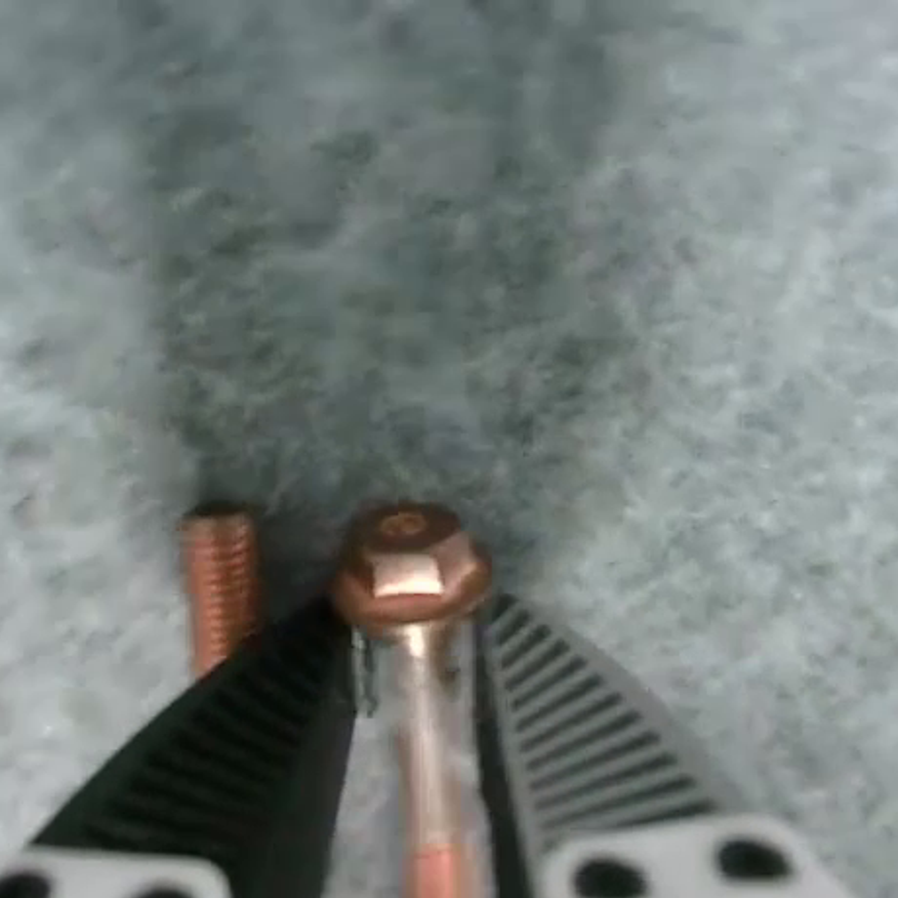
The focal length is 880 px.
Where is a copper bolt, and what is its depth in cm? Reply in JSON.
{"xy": [219, 537], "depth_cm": 9.9}
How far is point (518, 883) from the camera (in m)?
0.079
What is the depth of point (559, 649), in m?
0.101
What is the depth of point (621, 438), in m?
0.109
